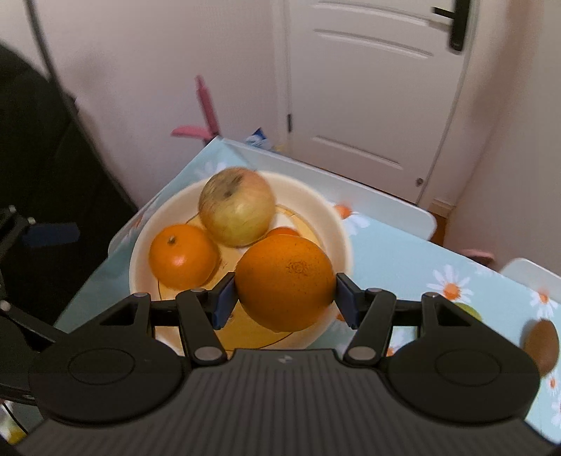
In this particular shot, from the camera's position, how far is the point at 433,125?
91.3 centimetres

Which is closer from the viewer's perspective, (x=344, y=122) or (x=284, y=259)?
(x=284, y=259)

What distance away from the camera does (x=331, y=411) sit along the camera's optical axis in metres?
0.04

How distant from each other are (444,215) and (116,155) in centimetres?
144.1

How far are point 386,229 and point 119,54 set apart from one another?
2.354 ft

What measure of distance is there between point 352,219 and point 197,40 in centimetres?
78.1

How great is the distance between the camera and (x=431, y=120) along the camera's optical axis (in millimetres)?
905

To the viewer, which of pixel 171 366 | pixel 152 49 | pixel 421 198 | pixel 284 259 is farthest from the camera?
pixel 421 198

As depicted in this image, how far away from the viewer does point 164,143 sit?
760mm

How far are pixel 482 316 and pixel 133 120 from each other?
847 millimetres

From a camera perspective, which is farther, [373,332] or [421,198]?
[421,198]

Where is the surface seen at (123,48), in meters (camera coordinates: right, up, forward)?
(-0.417, 0.440, 0.474)

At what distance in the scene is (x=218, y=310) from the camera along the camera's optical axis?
9.7cm

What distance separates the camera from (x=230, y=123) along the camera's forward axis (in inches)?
40.20

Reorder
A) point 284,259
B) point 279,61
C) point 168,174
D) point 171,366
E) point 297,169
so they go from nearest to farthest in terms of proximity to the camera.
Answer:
point 171,366
point 284,259
point 297,169
point 168,174
point 279,61

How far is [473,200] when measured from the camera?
0.86 m

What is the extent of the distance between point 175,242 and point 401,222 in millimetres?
218

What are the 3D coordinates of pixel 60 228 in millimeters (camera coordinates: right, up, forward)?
(-181, -8, 152)

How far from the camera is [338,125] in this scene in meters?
1.18

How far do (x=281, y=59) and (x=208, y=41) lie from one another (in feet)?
1.43

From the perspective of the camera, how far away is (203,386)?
1.76 inches

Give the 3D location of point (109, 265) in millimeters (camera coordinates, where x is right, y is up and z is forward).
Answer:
(-178, -48, 219)

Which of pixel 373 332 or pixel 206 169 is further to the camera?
pixel 206 169
